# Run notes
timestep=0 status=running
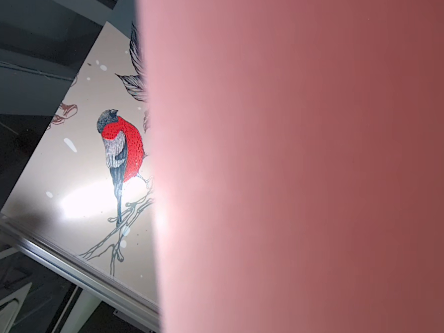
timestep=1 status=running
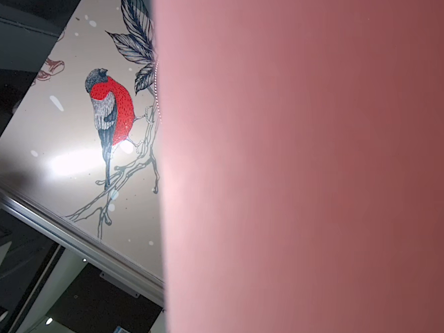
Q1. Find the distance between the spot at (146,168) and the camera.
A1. 82.6 centimetres.

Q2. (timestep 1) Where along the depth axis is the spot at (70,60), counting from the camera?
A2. 81.6 centimetres.

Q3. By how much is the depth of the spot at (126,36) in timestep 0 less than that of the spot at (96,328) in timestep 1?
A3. 13.6 centimetres.

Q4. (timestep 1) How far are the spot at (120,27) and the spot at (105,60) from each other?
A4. 7.2 centimetres.

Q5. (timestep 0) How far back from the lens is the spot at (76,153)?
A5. 85.9 centimetres.

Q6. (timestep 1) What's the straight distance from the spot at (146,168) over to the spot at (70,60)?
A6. 26.1 centimetres.

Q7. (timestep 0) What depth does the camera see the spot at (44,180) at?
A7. 87.9 centimetres.

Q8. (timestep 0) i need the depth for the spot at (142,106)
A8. 81.9 centimetres.

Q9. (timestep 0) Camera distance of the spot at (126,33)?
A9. 81.1 centimetres.

